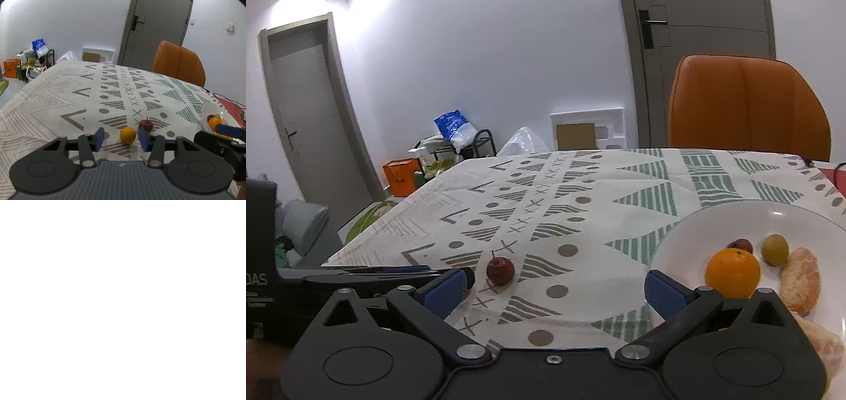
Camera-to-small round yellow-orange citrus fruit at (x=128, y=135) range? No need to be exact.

Somewhere near 16 cm.

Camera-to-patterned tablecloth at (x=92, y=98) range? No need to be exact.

Somewhere near 23 cm.

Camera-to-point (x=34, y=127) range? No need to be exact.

Somewhere near 14 cm.

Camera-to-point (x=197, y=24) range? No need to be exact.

Somewhere near 102 cm.

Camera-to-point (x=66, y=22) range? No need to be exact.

Somewhere near 119 cm.

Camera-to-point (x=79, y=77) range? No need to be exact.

Somewhere near 31 cm.

